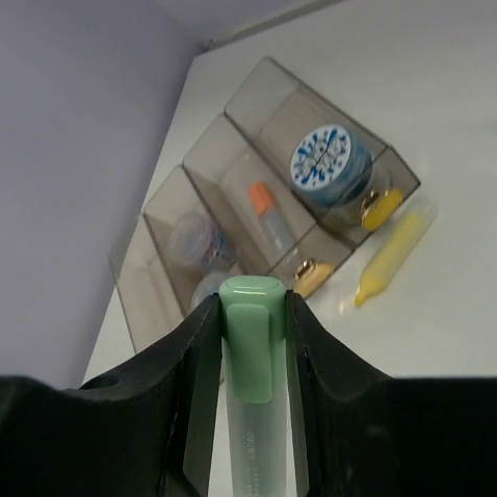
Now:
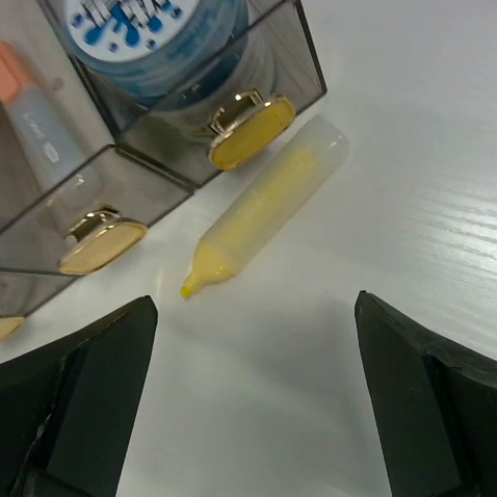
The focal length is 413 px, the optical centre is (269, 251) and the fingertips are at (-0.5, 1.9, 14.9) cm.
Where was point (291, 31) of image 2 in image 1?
[393, 160]
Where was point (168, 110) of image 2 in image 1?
[339, 206]
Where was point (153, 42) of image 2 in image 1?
[330, 178]
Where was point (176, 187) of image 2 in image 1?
[345, 248]
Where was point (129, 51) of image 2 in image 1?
[320, 184]
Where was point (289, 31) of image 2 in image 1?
[392, 160]
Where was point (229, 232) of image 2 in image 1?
[377, 264]
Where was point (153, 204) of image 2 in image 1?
[335, 258]
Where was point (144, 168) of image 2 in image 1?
[329, 238]
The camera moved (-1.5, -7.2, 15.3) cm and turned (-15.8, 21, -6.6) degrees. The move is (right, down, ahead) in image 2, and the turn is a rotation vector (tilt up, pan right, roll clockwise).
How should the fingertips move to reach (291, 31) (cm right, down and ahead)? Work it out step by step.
In image 1: (393, 160)
Lens distortion: small
Without the rotation = (393, 160) rotated by (15.8, -21, 6.6) degrees = (259, 44)
Disparity in x = 259 - 291 = -32 px
Pixels from centre = 259 - 269 = -10 px
Depth = (focal length * move right - pixels from centre * move ahead) / disparity = (413 * (-1.5) - (-10) * 15.3) / (-32) = (-619.5 - (-153)) / (-32) = -466.5 / (-32) = 14.6 cm
Right of the camera = (x - centre x) * depth / focal length = (291 - 269) * 14.6 / 413 = 0.8 cm
Down from the camera = (y - centre y) * depth / focal length = (31 - 251) * 14.6 / 413 = -7.8 cm
Offset = (right, down, depth) - fingertips = (0.8, -7.8, 14.6) - (-0.5, 1.9, 14.9) = (1.3, -9.7, -0.3) cm
Between the fingers? no
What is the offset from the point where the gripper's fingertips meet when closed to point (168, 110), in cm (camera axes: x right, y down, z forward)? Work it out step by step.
In image 1: (339, 206)
Lens distortion: small, but the point shifts too little to triangulate reliably
Estimated depth ~ 15.3 cm
Right of the camera = (x - centre x) * depth / focal length = (168 - 269) * 15.3 / 413 = -3.7 cm
Down from the camera = (y - centre y) * depth / focal length = (110 - 251) * 15.3 / 413 = -5.2 cm
Offset = (right, down, depth) - fingertips = (-3.7, -5.2, 15.3) - (-0.5, 1.9, 14.9) = (-3.2, -7.1, 0.4) cm
Between the fingers? no
